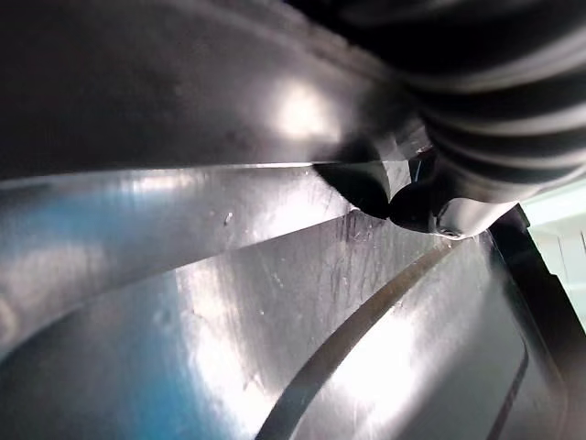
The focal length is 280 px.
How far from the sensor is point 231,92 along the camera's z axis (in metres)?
0.11

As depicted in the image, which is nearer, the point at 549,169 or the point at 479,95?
the point at 549,169

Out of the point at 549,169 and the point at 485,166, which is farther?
the point at 485,166

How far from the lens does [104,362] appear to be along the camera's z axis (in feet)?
0.38

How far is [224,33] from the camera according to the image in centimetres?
8.8

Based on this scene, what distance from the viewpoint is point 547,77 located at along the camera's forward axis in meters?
0.10

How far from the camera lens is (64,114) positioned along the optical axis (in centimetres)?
9.7

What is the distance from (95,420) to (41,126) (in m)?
0.11

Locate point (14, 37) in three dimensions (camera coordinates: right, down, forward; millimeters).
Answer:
(-71, -47, 66)

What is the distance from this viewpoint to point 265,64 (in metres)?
0.11

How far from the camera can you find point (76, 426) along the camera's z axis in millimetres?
105

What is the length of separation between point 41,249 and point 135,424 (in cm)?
8.1

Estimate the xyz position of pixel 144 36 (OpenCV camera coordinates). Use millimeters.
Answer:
(-49, -61, 87)

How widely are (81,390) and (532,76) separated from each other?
0.675 ft

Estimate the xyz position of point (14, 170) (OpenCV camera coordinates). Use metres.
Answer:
(-0.101, -0.021, 0.096)

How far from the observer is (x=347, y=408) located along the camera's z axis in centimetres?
10.8

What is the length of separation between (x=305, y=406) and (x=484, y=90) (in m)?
0.14

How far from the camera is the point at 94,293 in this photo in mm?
116

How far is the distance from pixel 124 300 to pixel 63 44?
0.315 feet

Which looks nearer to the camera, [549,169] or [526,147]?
[549,169]

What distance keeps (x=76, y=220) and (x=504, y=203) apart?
16.1cm
